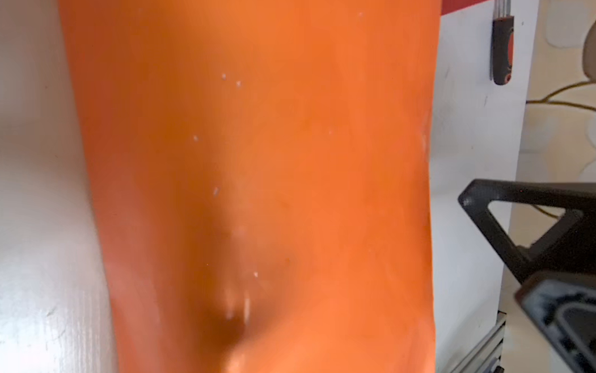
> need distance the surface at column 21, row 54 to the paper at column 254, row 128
Approx. 3.5 in.
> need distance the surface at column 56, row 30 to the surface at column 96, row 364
Approx. 5.1 in.
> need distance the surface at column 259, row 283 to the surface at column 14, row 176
Approx. 3.7 in.
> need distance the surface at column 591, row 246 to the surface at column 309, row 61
Approx. 8.7 in.
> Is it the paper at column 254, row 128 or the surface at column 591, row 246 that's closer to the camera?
The paper at column 254, row 128.
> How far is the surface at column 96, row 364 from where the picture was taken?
Approx. 5.9 in.
